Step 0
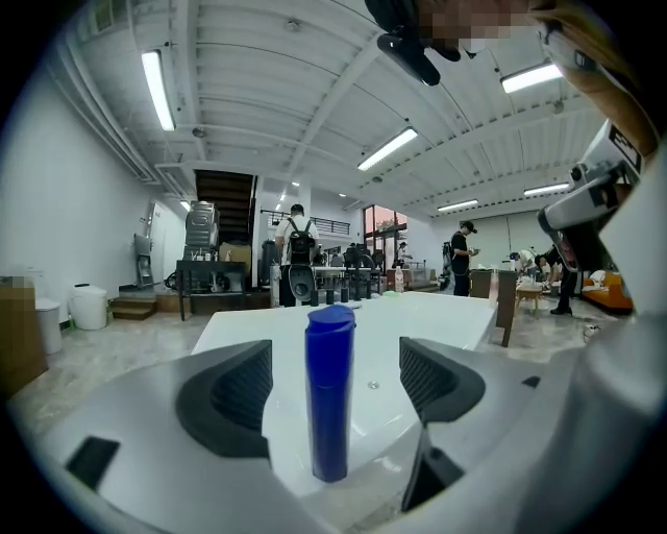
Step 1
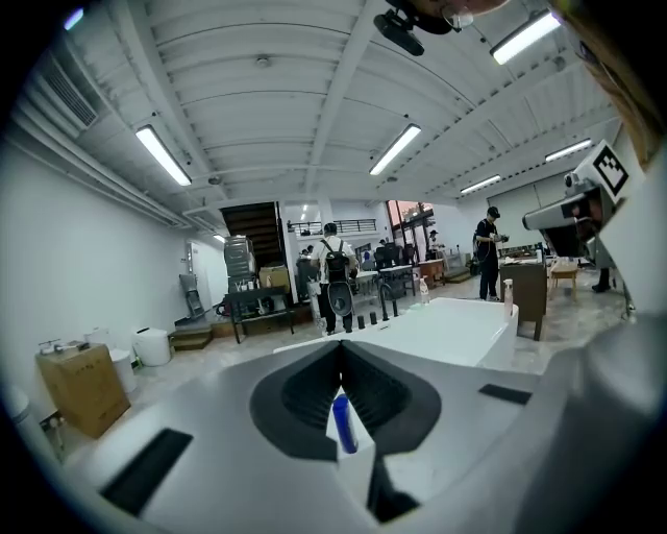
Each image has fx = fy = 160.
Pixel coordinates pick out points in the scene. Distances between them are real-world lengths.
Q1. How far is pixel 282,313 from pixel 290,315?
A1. About 0.41 meters.

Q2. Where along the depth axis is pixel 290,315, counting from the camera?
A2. About 2.97 meters.

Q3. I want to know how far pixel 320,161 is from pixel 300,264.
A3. About 2.07 meters.

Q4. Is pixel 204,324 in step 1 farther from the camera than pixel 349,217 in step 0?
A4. Nope.

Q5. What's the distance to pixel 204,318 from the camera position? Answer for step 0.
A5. About 1.89 meters.

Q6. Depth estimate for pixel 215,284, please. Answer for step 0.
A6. About 2.13 meters.

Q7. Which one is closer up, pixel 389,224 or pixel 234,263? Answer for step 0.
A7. Pixel 234,263.

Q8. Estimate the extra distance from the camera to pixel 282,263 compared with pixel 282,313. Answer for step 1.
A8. About 1.39 meters.

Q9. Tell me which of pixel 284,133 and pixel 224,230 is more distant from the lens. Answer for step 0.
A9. Pixel 224,230.

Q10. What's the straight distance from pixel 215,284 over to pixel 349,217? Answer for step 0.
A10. About 5.36 meters.

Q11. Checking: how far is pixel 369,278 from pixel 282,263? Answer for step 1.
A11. About 2.22 meters.

